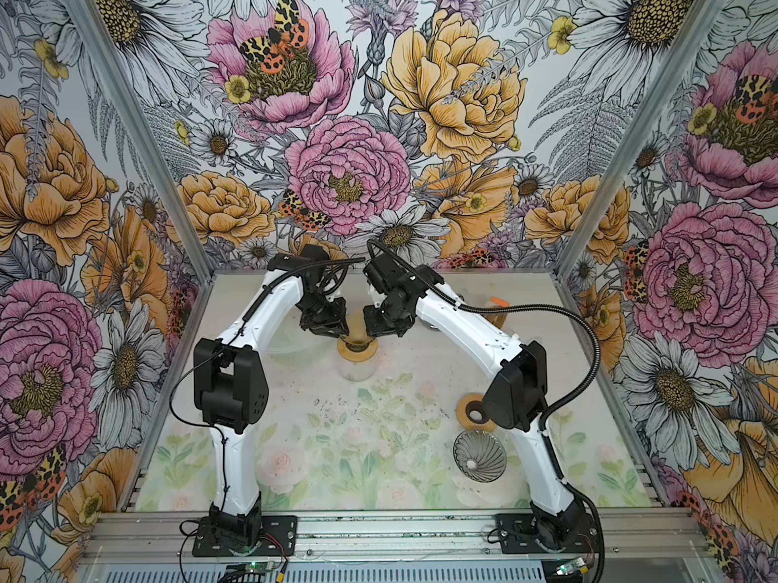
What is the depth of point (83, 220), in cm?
74.1
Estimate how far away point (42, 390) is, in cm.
64.5
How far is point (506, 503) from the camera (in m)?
0.796
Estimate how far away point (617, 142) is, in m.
0.960
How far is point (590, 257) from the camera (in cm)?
115.0
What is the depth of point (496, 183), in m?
1.041
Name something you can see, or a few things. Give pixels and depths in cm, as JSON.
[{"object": "clear glass carafe", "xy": [355, 371], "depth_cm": 100.5}, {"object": "aluminium front rail", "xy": [674, 534], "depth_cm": 76.5}, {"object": "grey glass dripper", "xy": [479, 453], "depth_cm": 82.9}]
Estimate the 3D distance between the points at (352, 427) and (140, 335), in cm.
57.4
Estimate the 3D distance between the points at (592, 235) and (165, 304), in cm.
126.8
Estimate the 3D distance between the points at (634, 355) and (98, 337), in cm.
126.1
